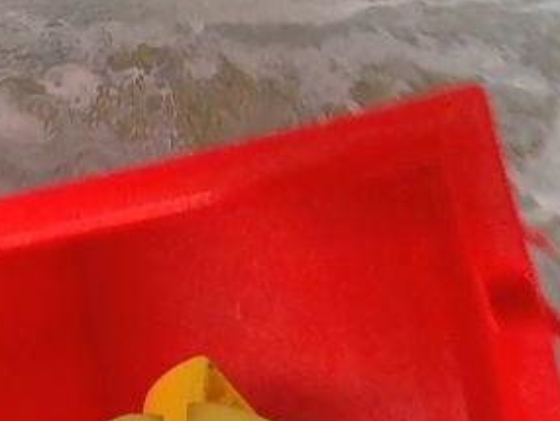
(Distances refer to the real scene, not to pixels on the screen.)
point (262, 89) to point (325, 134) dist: 8.2cm.
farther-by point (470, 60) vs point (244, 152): 6.9cm.
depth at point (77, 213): 13.6cm.
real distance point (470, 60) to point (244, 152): 9.3cm.
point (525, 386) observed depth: 12.9cm.
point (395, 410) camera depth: 20.8cm.
